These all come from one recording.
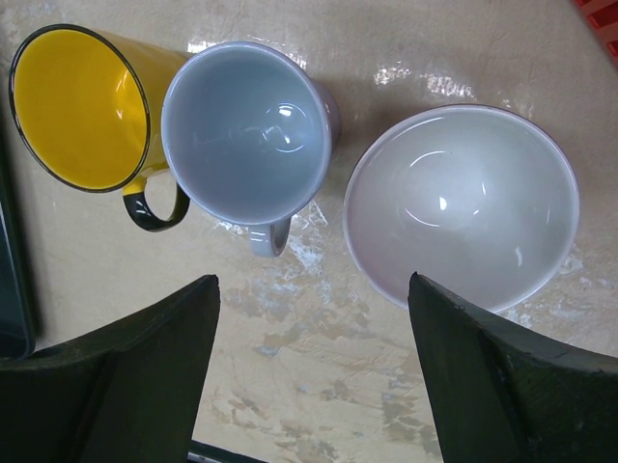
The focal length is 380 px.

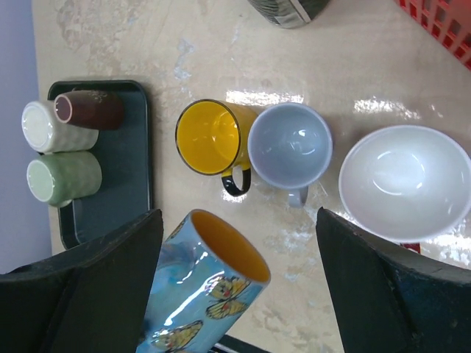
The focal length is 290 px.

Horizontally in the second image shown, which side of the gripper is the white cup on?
Left.
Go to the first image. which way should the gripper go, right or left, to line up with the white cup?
Right.
